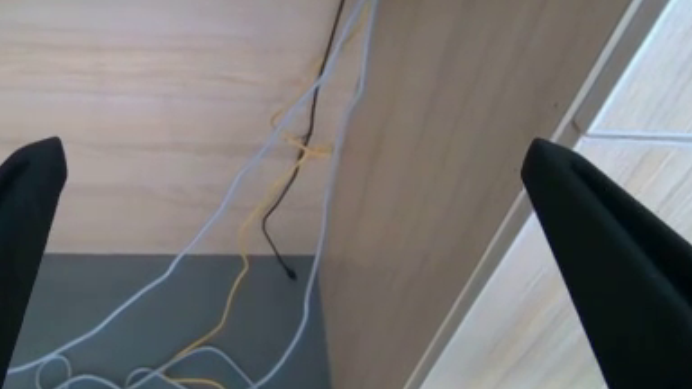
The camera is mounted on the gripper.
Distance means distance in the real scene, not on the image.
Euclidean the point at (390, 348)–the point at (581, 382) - 212mm
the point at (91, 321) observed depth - 1090mm
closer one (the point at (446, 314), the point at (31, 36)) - The point at (446, 314)
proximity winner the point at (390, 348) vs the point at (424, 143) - The point at (424, 143)
